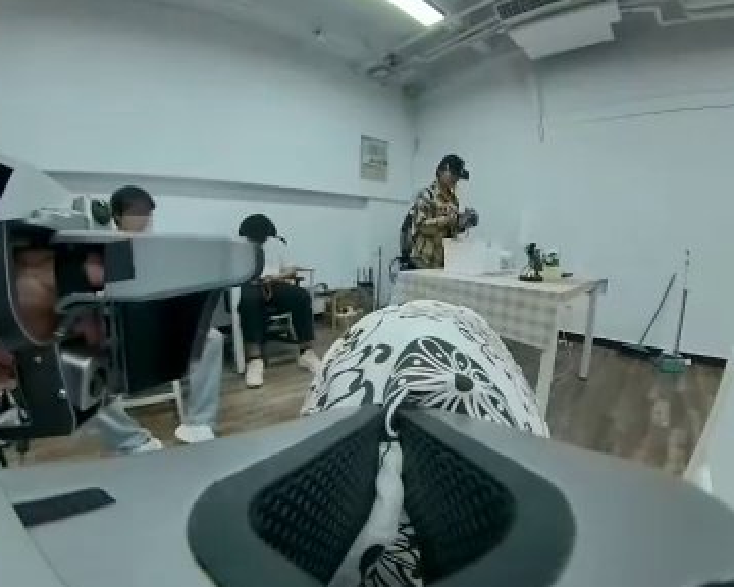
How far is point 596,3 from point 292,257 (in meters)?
3.71

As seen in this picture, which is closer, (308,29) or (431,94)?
(308,29)

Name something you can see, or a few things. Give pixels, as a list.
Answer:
- printed fabric (423, 355)

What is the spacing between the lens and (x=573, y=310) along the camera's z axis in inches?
104.42

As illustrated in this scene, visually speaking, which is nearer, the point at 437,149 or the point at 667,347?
the point at 667,347

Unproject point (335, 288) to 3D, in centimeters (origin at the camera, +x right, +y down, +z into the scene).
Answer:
(-35.7, -5.3, 345.5)

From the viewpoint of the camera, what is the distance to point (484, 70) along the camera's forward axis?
9.581 feet

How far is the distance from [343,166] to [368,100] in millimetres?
966

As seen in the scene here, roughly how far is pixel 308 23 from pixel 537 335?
11.061 ft

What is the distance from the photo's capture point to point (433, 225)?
2.03 meters

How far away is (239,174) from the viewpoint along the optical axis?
268.0 cm

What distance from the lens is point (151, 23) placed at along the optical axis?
180.5 centimetres

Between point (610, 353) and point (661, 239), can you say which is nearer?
point (661, 239)

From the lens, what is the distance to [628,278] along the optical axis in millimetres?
2206

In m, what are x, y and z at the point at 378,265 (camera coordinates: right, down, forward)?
(0.144, -0.354, 3.963)

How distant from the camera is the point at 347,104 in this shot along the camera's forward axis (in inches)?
126.17

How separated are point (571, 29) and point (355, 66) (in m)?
2.48

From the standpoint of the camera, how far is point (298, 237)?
3.24m
